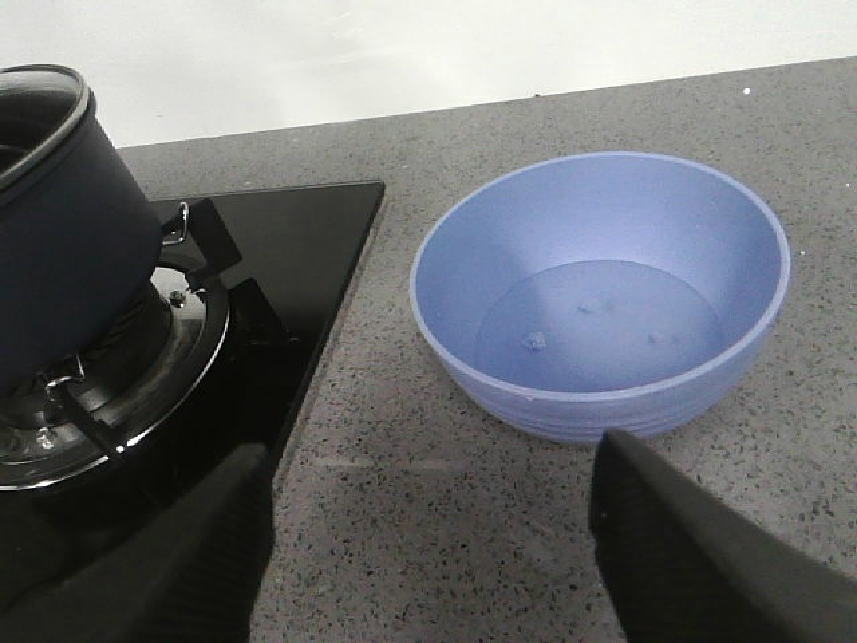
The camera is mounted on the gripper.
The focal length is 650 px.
### Estimate how far from the lens the pot near x=62, y=241 is. I need it in cm. A rough figure will do.
29

### Would you say the bowl near x=599, y=288 is left or right of the gripper?
right

### Which way should I jog the tool to line it up with the pot near x=62, y=241, left or right?
left

### Depth reading at the bowl near x=599, y=288 (cm)? A rough figure will do.
33

